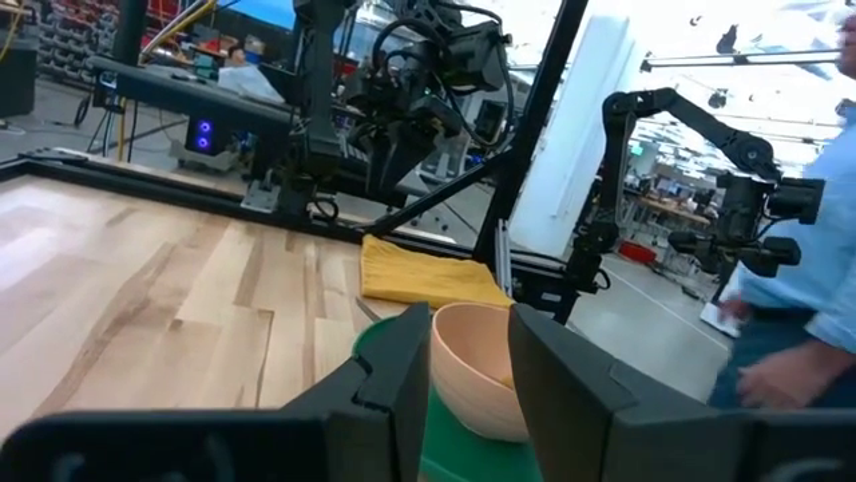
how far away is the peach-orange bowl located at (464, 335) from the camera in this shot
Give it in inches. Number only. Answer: 16.5
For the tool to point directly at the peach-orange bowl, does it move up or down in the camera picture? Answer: down
